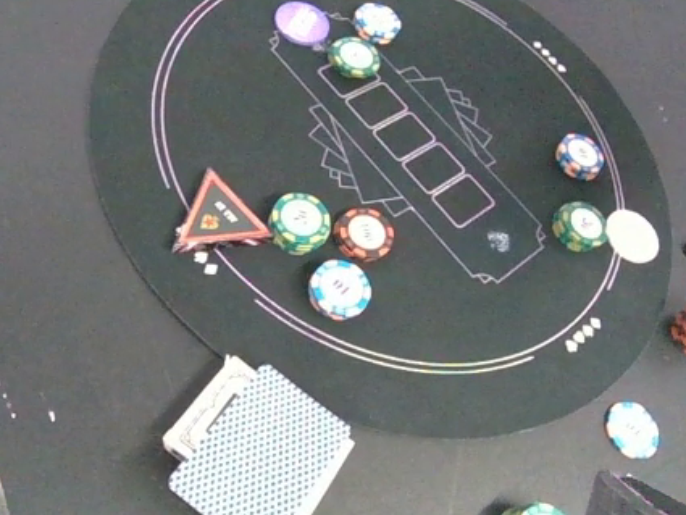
depth from camera for the purple disc at <302, 23>
[A] 54.5 cm [B] 99.1 cm
A

Give me the depth of the chip trio at <367, 233>.
[A] 64.8 cm [B] 31.5 cm [C] 22.0 cm [D] 45.2 cm
D

What's the depth to the red triangle at <221, 213>?
[A] 85.2 cm [B] 21.1 cm [C] 42.4 cm
C

Work out how far the red triangle at <221, 213> is from point <499, 71>.
[A] 8.5 cm [B] 16.3 cm [C] 31.3 cm
C

